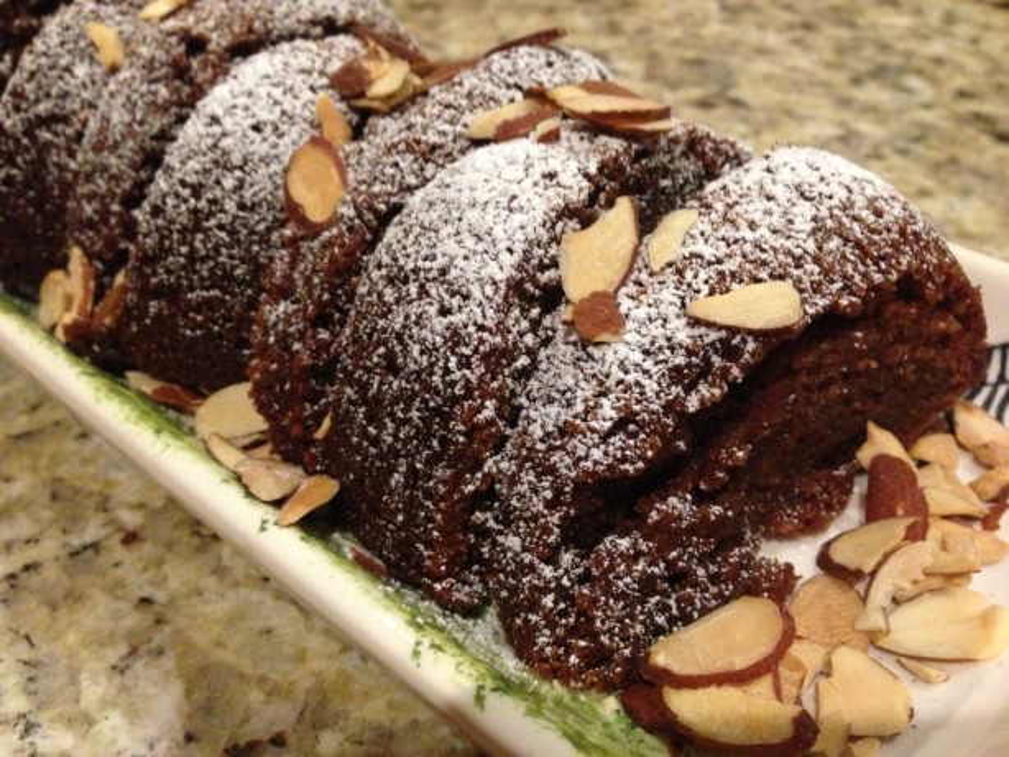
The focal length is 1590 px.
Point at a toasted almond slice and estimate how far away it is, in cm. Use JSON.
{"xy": [740, 720], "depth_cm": 21.5}
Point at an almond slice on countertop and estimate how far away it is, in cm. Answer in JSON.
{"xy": [723, 646], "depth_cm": 22.5}
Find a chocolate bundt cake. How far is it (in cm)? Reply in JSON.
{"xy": [718, 414], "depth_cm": 23.1}
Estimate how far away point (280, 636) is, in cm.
25.7
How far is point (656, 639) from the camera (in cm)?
22.7
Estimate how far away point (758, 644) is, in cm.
22.5
